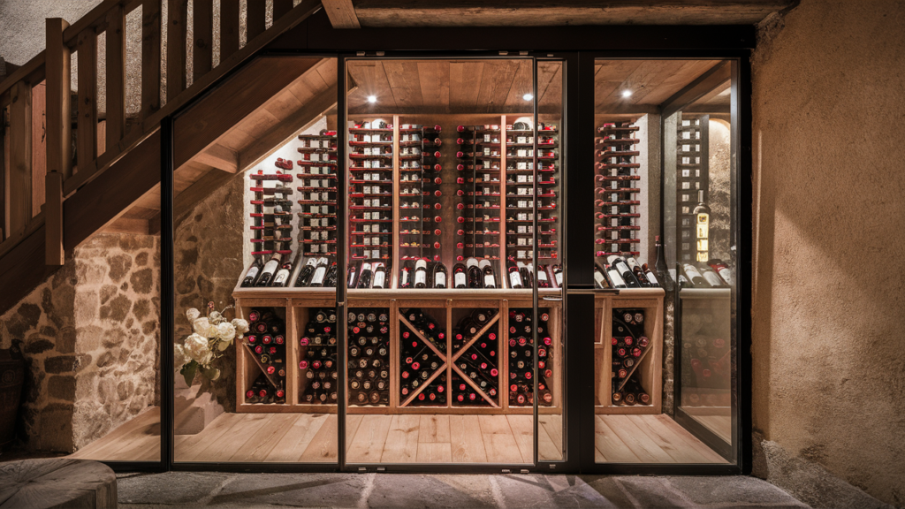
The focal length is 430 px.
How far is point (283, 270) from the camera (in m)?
3.351
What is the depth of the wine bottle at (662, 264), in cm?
293.4
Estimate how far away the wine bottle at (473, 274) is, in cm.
341.2
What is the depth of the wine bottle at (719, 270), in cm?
252.9
